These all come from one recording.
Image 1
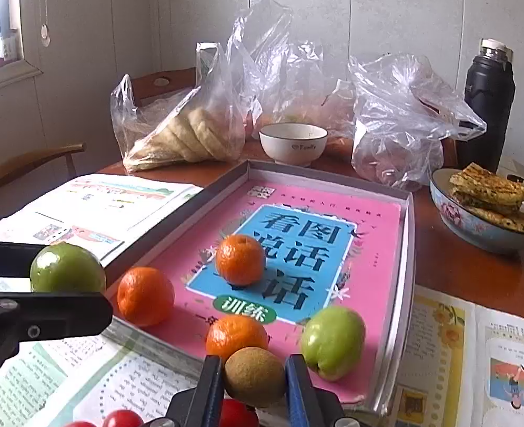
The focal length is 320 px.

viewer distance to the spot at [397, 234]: 33.6 cm
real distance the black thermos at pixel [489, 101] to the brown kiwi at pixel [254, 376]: 62.4 cm
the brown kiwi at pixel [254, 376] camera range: 10.1 cm
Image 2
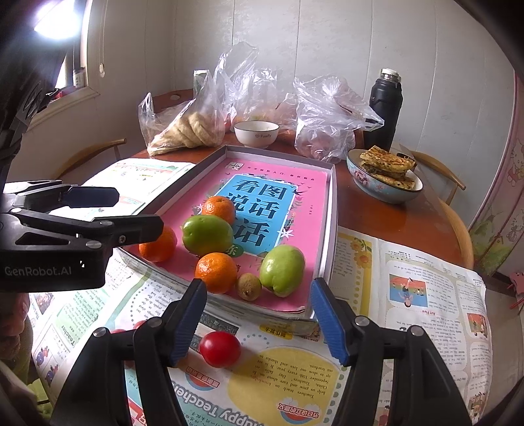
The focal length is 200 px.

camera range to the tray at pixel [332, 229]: 22.0 cm
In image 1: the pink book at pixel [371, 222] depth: 35.9 cm
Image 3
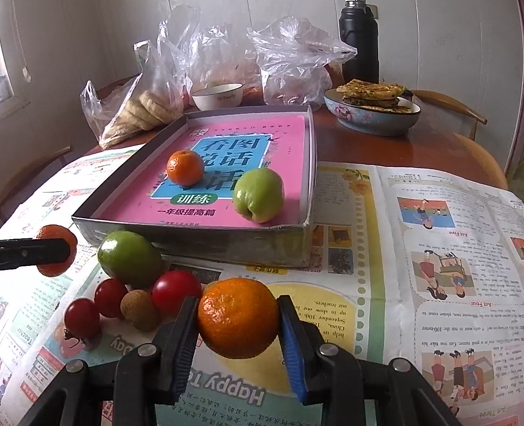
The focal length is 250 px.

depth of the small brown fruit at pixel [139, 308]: 13.5 cm
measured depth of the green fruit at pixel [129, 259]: 15.3 cm
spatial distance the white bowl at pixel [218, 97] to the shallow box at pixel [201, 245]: 39.5 cm
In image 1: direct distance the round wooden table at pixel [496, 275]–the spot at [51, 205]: 63.7 cm
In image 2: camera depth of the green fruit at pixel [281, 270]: 16.1 cm
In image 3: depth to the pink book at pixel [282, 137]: 34.8 cm
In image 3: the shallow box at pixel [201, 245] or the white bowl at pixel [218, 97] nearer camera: the shallow box
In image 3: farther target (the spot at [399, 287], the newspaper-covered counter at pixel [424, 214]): the newspaper-covered counter at pixel [424, 214]
